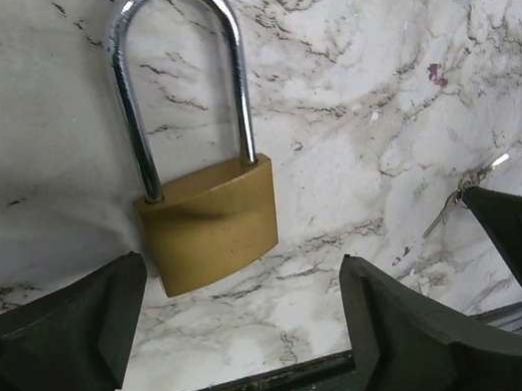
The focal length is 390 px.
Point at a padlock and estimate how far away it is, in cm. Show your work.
Pixel: (209, 220)
Edges: (131, 143), (250, 115)
Span in pixels = sqrt((250 - 131)**2 + (143 - 115)**2) = 122 px
Real span ~ 4.6 cm
Distance from the camera = focal length * real span / span in pixels = 390 * 4.6 / 122 = 14.7 cm
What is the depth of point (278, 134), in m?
0.173
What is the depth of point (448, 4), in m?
0.198
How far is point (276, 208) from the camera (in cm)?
19.4
